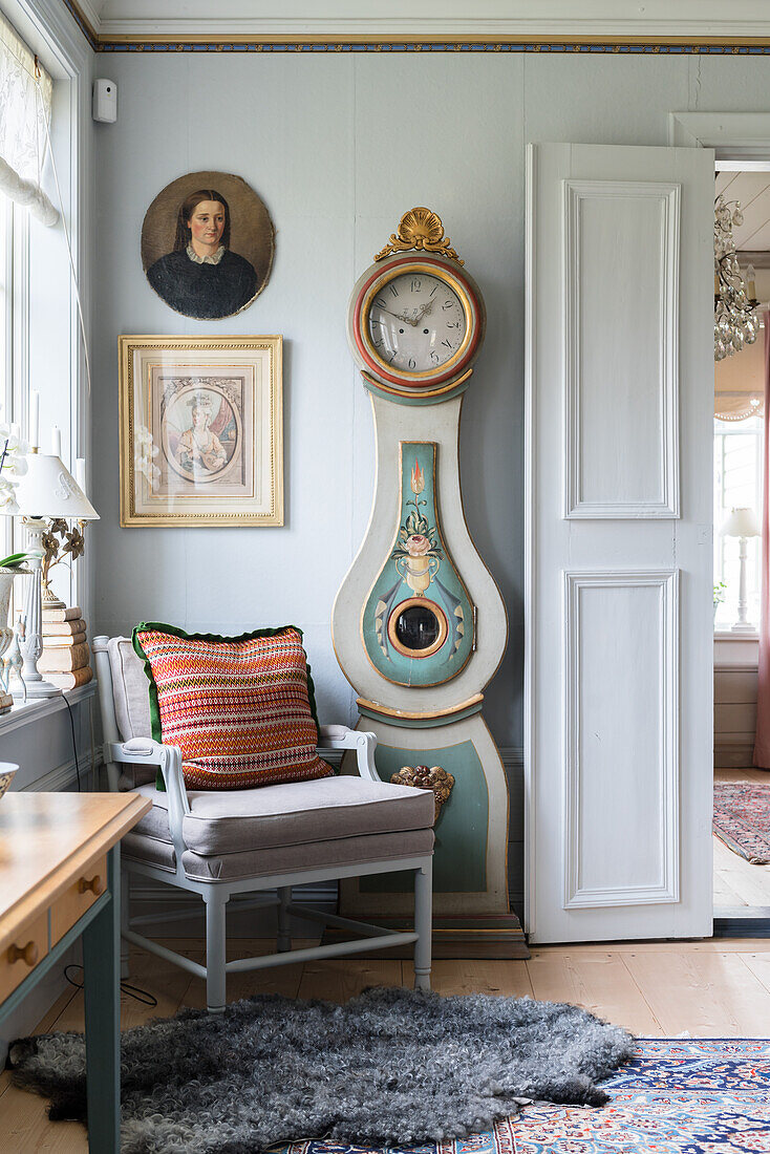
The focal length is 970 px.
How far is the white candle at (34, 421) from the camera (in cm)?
241.6
